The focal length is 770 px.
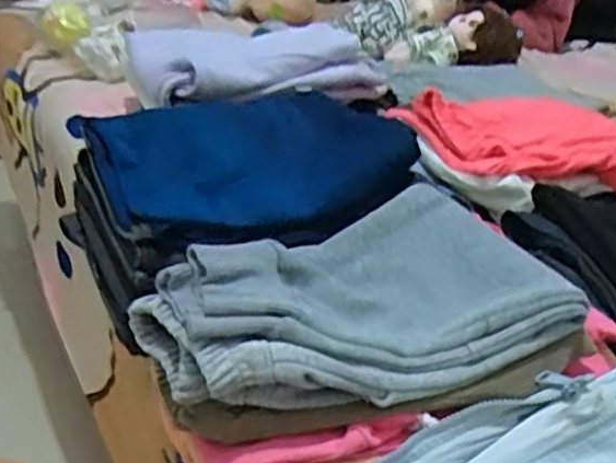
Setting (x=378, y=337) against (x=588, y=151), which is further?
(x=588, y=151)

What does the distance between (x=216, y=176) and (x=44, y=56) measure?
64.3 cm

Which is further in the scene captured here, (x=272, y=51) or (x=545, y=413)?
(x=272, y=51)

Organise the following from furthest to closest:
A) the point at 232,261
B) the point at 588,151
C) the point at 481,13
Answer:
the point at 481,13 > the point at 588,151 > the point at 232,261

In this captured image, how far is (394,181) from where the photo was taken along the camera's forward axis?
26.80 inches

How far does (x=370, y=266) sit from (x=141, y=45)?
591mm

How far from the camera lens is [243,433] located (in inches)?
19.19

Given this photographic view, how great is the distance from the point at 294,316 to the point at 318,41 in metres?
0.56

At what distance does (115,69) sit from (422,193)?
60.5 centimetres

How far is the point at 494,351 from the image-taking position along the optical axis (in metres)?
0.52

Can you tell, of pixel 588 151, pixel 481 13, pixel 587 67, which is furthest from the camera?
pixel 587 67

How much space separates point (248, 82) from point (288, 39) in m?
0.12

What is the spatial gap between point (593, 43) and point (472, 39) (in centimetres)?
37.7

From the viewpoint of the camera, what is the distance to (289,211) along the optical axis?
67.3 centimetres

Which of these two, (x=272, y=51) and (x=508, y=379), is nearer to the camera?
(x=508, y=379)

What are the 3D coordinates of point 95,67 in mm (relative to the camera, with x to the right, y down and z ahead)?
(-288, -222, 1098)

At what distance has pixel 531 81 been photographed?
1215mm

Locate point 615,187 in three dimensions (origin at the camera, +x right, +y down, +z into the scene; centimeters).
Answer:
(33.0, -4.7, 81.2)

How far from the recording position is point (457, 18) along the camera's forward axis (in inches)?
47.46

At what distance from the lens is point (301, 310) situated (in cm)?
49.0

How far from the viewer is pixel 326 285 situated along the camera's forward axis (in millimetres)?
566

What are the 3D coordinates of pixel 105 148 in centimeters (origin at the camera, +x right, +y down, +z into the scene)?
(-18.0, -7.3, 71.1)

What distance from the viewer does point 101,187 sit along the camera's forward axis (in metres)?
0.71
